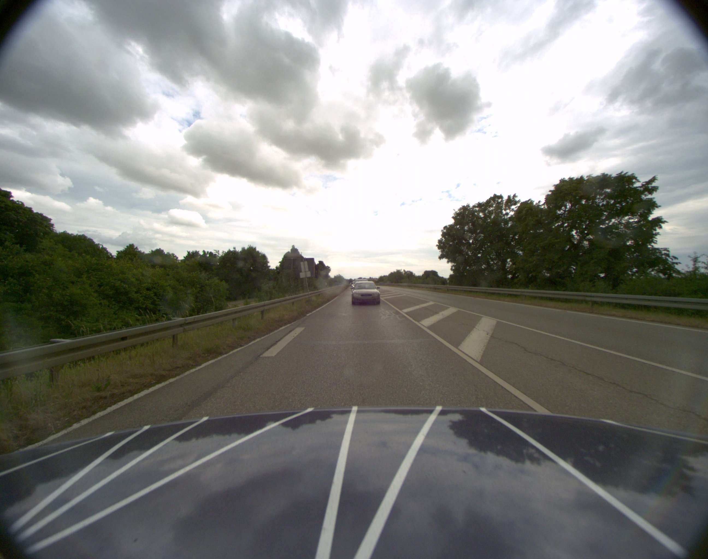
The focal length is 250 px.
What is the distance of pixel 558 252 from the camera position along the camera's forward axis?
654 inches

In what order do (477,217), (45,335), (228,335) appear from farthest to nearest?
(477,217)
(45,335)
(228,335)

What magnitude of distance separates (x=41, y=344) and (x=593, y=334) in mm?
19354

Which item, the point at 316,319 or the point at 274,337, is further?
the point at 316,319

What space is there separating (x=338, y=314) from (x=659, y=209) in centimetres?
2147

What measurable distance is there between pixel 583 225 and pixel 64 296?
27875 mm

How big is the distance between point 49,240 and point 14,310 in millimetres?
8550

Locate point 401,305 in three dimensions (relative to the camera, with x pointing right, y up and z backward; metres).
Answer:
(2.81, -1.42, -15.16)

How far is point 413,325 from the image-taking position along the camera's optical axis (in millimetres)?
8809

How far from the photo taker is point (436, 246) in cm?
2947

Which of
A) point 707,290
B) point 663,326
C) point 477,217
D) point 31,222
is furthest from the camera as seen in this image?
point 477,217

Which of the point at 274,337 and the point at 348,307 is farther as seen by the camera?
the point at 348,307

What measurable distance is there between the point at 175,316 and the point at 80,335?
5.88m

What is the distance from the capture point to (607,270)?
1458 centimetres

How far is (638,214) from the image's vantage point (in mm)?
16180

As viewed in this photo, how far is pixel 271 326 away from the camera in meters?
8.42

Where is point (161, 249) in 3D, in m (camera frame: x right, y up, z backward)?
(-37.91, 6.37, -48.70)

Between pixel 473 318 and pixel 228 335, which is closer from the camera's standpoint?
pixel 228 335

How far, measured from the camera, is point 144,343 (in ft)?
14.8

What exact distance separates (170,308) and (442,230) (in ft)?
86.1

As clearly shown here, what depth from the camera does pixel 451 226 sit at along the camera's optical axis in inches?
1085

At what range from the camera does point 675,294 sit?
9283 millimetres

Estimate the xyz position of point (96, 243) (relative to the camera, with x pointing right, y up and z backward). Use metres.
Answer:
(-38.14, 5.74, -36.64)
